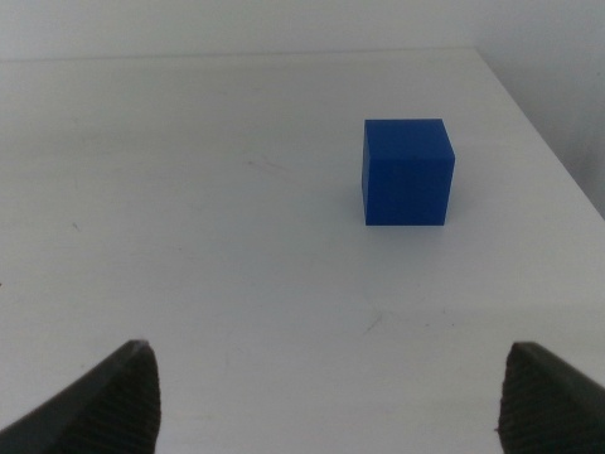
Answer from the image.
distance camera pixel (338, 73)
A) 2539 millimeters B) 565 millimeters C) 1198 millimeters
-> B
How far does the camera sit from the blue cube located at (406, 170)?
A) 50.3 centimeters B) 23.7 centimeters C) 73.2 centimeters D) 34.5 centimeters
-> D
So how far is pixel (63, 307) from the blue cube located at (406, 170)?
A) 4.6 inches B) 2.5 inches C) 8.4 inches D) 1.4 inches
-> C
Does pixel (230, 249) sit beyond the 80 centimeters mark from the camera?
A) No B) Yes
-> A
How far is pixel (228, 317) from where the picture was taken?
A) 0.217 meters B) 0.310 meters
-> B
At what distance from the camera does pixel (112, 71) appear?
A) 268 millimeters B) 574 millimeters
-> B
